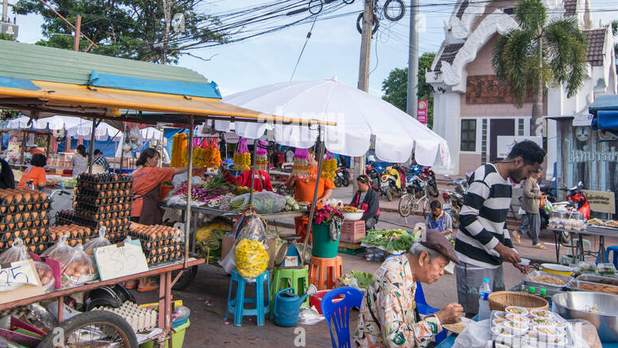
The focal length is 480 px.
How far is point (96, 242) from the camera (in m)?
3.929
